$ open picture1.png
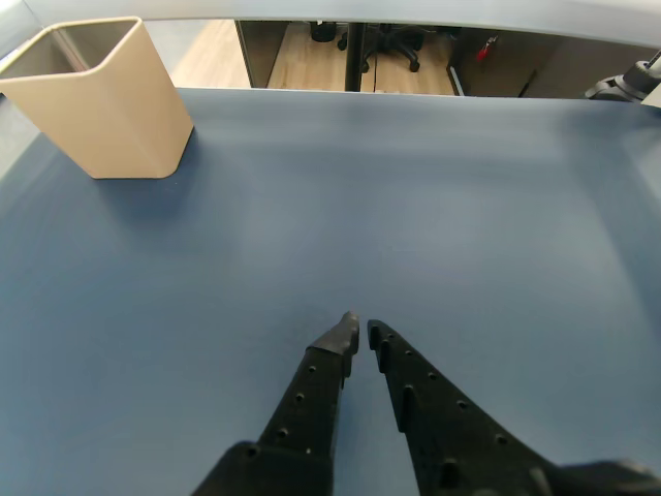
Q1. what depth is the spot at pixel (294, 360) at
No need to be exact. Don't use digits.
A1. eighteen centimetres

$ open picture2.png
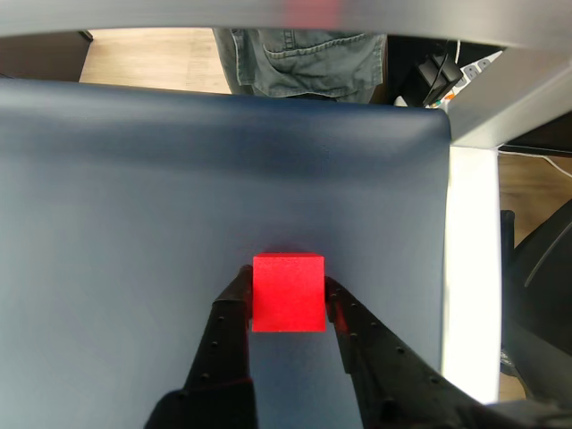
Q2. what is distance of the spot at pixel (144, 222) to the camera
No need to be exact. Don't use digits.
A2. sixteen centimetres

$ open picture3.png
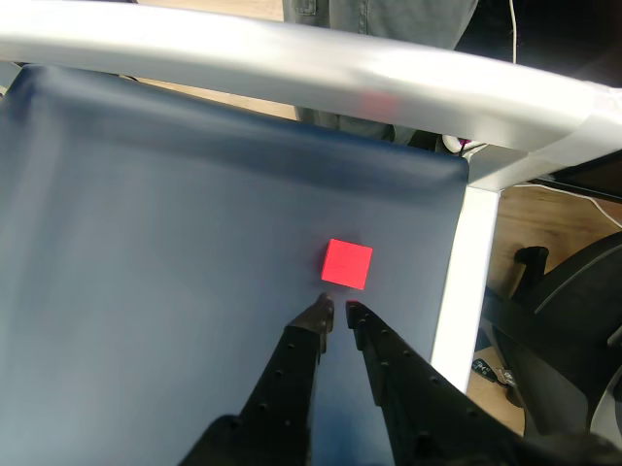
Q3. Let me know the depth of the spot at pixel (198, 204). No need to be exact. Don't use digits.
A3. sixteen centimetres

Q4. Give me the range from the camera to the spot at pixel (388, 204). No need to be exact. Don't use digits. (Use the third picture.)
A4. sixteen centimetres

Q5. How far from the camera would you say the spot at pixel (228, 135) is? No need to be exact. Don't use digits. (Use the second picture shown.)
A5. sixteen centimetres

